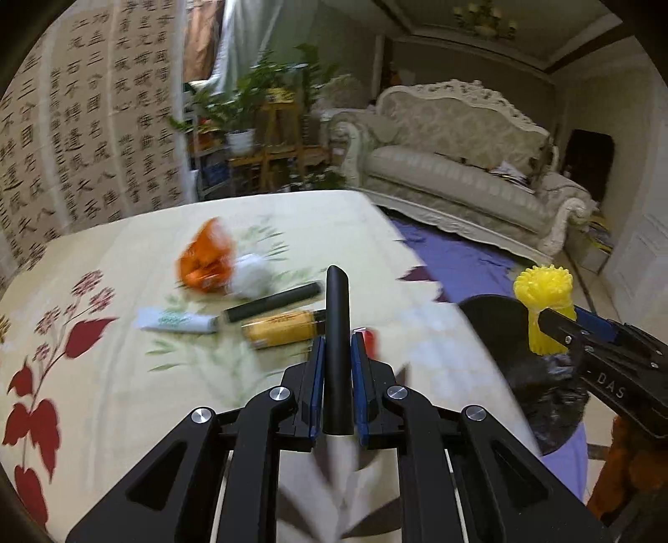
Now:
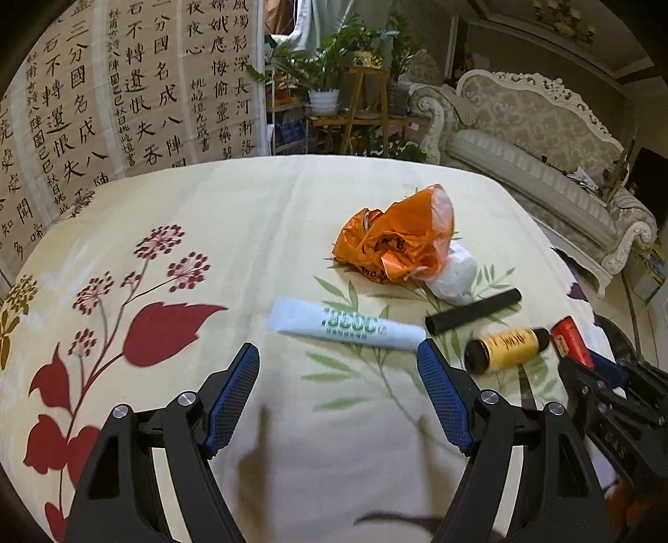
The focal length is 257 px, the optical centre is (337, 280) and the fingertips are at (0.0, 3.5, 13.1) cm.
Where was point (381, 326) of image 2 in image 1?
[189, 317]
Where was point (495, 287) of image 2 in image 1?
[303, 284]
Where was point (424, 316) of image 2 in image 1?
[223, 310]
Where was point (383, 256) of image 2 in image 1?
[192, 272]
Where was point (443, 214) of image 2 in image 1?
[220, 237]
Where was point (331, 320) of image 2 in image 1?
[162, 317]
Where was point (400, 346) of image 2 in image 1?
[200, 330]
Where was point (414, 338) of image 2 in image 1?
[203, 323]
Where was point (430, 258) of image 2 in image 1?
[220, 269]
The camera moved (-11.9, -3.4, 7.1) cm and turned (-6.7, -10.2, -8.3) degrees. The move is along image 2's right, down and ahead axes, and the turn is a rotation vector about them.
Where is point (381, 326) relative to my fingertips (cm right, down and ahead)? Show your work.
In image 1: (189, 317)
Lens distortion: too large to triangulate
Depth ≈ 14.4 cm
Right of the camera = (x - centre x) · depth / focal length = (381 - 337) · 14.4 / 257 = 2.5 cm
Down from the camera = (y - centre y) · depth / focal length = (326 - 280) · 14.4 / 257 = 2.6 cm
From the fingertips = (right, down, depth) - fingertips = (2.5, 2.6, 14.4) - (0.0, 3.5, 13.1) = (2.5, -0.9, 1.3) cm
Between the fingers? no
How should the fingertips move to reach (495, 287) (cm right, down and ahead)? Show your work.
In image 1: (303, 284)
Lens distortion: too large to triangulate
Depth ≈ 18.7 cm
Right of the camera ≈ 13.4 cm
Down from the camera ≈ 0.6 cm
From the fingertips = (right, down, depth) - fingertips = (13.4, 0.6, 18.7) - (0.0, 3.5, 13.1) = (13.4, -2.9, 5.6) cm
Between the fingers? no
